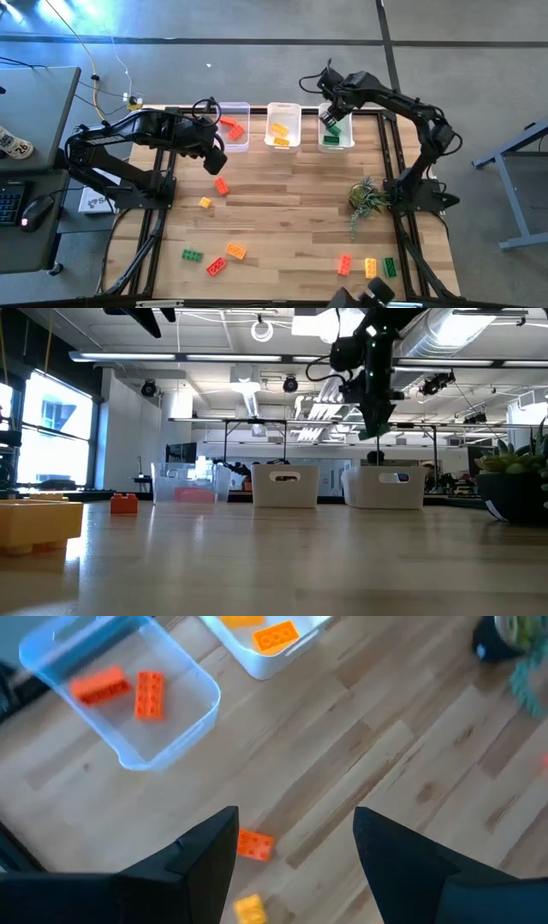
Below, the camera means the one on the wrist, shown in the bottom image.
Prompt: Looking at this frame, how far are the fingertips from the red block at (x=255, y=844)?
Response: 25.8 cm

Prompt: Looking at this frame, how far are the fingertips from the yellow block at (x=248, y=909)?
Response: 29.0 cm

